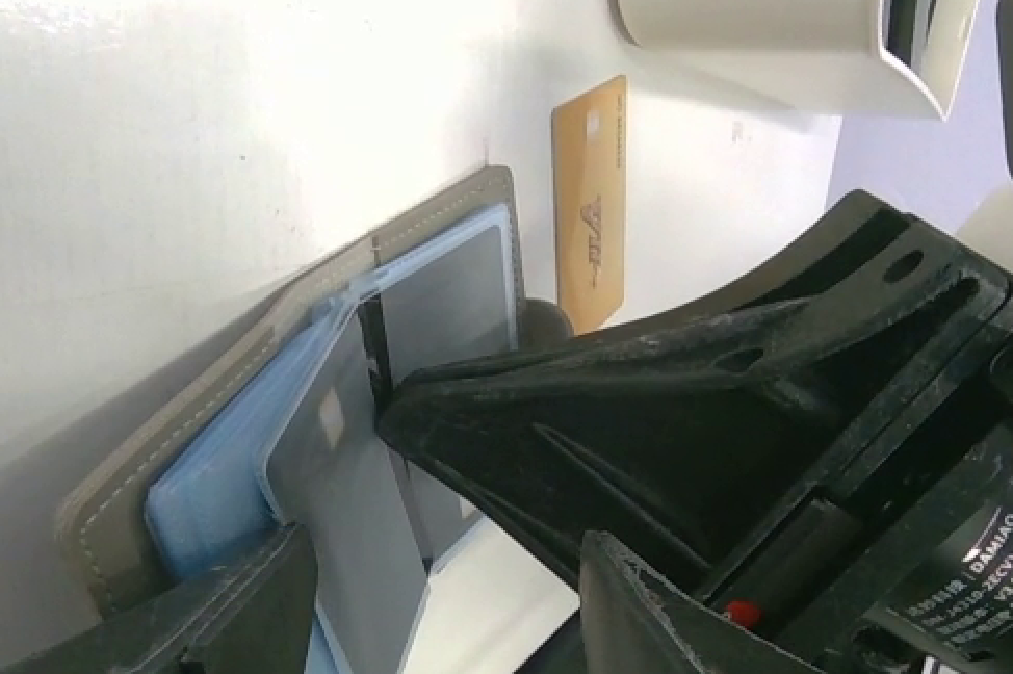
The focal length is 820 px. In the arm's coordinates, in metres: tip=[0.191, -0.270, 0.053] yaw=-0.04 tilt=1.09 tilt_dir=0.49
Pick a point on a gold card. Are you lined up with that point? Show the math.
Gold card: at (589, 125)
Spot straight below the gripper: (318, 497)
Offset right in the image ~ 0.153 m
Offset up in the image ~ 0.064 m
Image right, in the arm's axes = (cos(yaw), sin(yaw)) = (cos(-0.04), sin(-0.04)) = (0.999, -0.040)
Image up, in the arm's axes = (-sin(yaw), cos(yaw)) = (0.040, 0.999)
Move = offset right * image right + offset up * image up = 0.153 * (0.999, -0.040) + 0.064 * (0.040, 0.999) = (0.155, 0.058) m
Goal = tip + move = (0.191, -0.270) + (0.155, 0.058) = (0.346, -0.212) m
Distance to move = sqrt(0.155**2 + 0.058**2) = 0.165 m
Lined up (within 0.02 m)? 0.165 >= 0.02, so no
